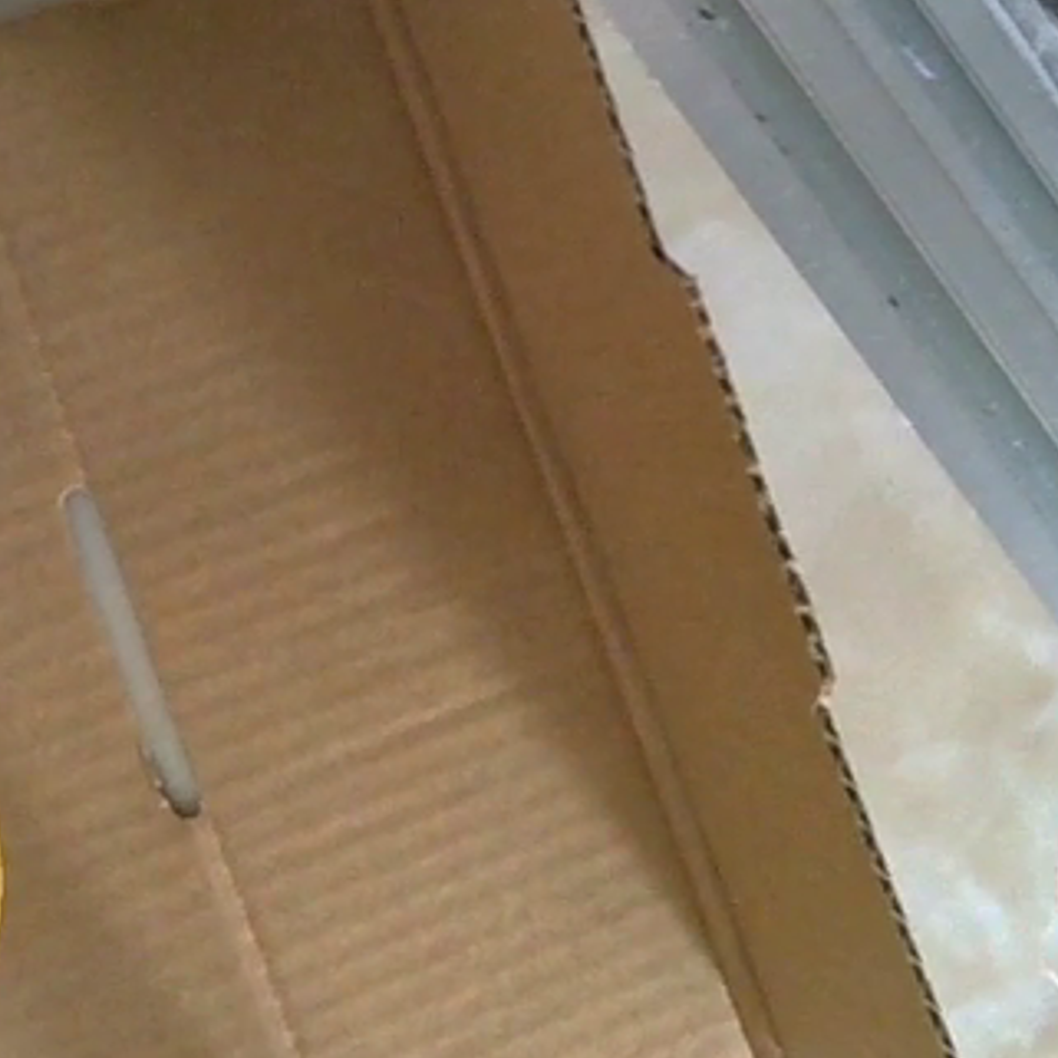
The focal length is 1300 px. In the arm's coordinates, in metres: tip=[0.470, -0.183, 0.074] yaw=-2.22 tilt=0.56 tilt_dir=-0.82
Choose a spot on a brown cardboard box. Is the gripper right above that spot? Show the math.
Brown cardboard box: pixel (258, 245)
Where the gripper would land: (475, 690)
Error right in the image: about -0.026 m
Error up in the image: about 0.053 m
Image right, in the arm's axes = (cos(yaw), sin(yaw)) = (cos(-2.22), sin(-2.22)) = (-0.605, -0.797)
Image up, in the arm's axes = (-sin(yaw), cos(yaw)) = (0.797, -0.605)
Move = error right * image right + error up * image up = -0.026 * (-0.605, -0.797) + 0.053 * (0.797, -0.605) = (0.058, -0.011) m
Goal = tip + move = (0.470, -0.183) + (0.058, -0.011) = (0.528, -0.194) m
Length of the move = sqrt(0.058^2 + (-0.011)^2) = 0.059 m
Lined up (within 0.02 m)? 0.059 >= 0.02, so no
